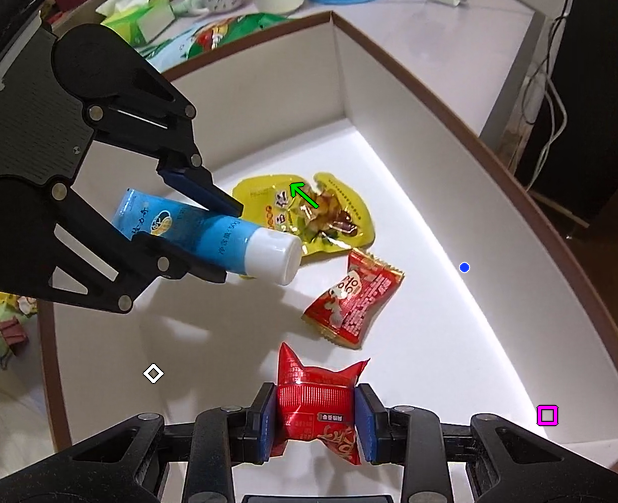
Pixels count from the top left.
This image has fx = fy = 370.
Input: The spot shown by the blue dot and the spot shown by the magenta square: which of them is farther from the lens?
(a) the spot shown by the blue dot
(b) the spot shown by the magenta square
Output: a
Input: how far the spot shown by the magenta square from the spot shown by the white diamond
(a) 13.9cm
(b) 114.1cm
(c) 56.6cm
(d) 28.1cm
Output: d
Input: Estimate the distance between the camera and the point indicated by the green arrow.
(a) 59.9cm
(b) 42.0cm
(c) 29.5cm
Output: c
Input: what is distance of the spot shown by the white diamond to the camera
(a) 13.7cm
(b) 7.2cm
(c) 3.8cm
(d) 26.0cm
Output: d
